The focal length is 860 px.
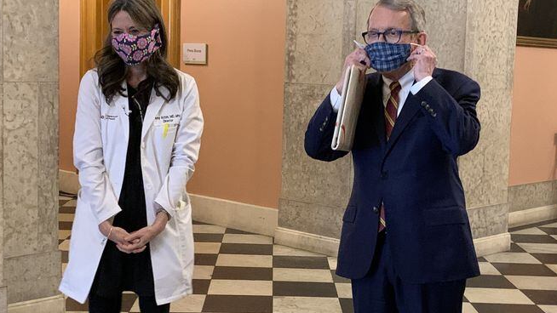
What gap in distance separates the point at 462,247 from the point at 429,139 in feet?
1.26

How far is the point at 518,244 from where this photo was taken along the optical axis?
25.5ft

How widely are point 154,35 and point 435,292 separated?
55.8 inches

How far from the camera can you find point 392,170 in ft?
9.34

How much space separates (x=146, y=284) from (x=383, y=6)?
4.56ft

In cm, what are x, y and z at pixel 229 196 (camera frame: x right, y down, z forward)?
(-47, 38, 827)

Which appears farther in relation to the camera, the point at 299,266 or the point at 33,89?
the point at 299,266

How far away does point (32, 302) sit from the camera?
4955 mm

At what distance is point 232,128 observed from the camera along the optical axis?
26.9 feet

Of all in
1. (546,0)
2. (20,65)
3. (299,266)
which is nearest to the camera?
(20,65)

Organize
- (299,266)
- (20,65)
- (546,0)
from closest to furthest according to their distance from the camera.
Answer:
1. (20,65)
2. (299,266)
3. (546,0)

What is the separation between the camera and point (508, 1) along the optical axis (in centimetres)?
717

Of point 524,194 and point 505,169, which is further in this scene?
point 524,194

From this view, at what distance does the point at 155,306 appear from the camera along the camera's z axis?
10.9 ft

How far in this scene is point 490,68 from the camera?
281 inches

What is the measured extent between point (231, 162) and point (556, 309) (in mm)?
3579

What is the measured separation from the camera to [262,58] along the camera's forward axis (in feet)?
25.8

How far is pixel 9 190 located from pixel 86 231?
1.65m

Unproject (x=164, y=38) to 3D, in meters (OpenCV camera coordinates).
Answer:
(-0.45, -0.46, 3.40)

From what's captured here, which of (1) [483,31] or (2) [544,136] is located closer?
(1) [483,31]

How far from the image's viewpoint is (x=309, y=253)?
7.07m

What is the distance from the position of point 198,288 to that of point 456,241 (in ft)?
11.1

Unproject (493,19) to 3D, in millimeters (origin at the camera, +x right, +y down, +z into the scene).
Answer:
(1769, -1125, 7064)
